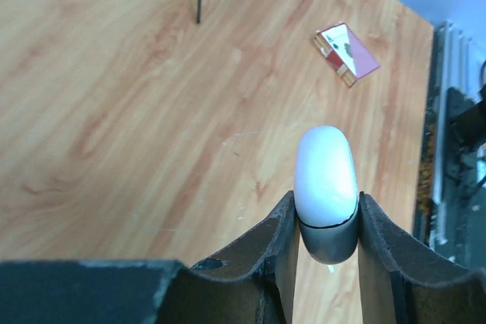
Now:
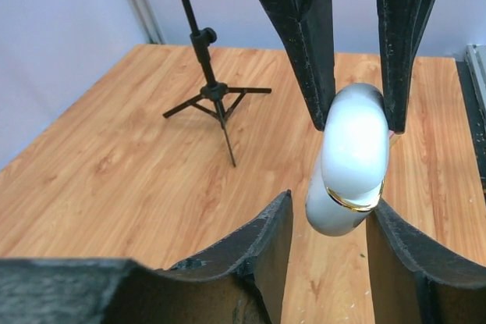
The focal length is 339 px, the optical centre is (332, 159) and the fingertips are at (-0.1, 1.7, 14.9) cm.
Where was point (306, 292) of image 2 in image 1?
[250, 191]
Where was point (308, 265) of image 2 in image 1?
[257, 165]
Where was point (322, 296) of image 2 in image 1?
[264, 199]
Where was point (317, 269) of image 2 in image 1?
[266, 172]
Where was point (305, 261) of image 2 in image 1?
[255, 161]
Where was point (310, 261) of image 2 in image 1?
[261, 161]
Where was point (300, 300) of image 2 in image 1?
[242, 197]
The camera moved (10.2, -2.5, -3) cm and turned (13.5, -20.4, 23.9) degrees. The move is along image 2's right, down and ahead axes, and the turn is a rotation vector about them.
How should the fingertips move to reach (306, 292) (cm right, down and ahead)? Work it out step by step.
In image 1: (250, 191)
Lens distortion: small
With the camera's turn undone = (250, 191) rotated by (-13.5, 20.4, -23.9) degrees = (407, 279)
Parallax in x = 407 − 306 = 101 px
Pixels from centre = 407 − 332 = 75 px
Depth = (focal length × move right − pixels from centre × move ahead) ÷ parallax = (339 × 10.2 − 75 × (-3)) ÷ 101 = (3457.8 − (-225)) ÷ 101 = 3682.8 ÷ 101 = 36.5 cm
Right of the camera = (x − centre x) × depth ÷ focal length = (306 − 332) × 36.5 ÷ 339 = -2.8 cm
Down from the camera = (y − centre y) × depth ÷ focal length = (292 − 159) × 36.5 ÷ 339 = 14.3 cm
From the fingertips = (right, down, depth) − fingertips = (-2.8, 14.3, 36.5) − (-0.1, 1.7, 14.9) = (-2.7, 12.6, 21.6) cm
Is that point where the fingertips would close? no
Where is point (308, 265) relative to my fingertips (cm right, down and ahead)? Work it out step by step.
In image 1: (257, 165)
Lens distortion: small
With the camera's turn undone = (257, 165) rotated by (-13.5, 20.4, -23.9) degrees = (402, 250)
Parallax in x = 402 − 308 = 94 px
Pixels from centre = 402 − 332 = 70 px
Depth = (focal length × move right − pixels from centre × move ahead) ÷ parallax = (339 × 10.2 − 70 × (-3)) ÷ 94 = (3457.8 − (-210)) ÷ 94 = 3667.8 ÷ 94 = 39.0 cm
Right of the camera = (x − centre x) × depth ÷ focal length = (308 − 332) × 39.0 ÷ 339 = -2.8 cm
Down from the camera = (y − centre y) × depth ÷ focal length = (265 − 159) × 39.0 ÷ 339 = 12.2 cm
From the fingertips = (right, down, depth) − fingertips = (-2.8, 12.2, 39.0) − (-0.1, 1.7, 14.9) = (-2.7, 10.5, 24.1) cm
Is that point where the fingertips would close? no
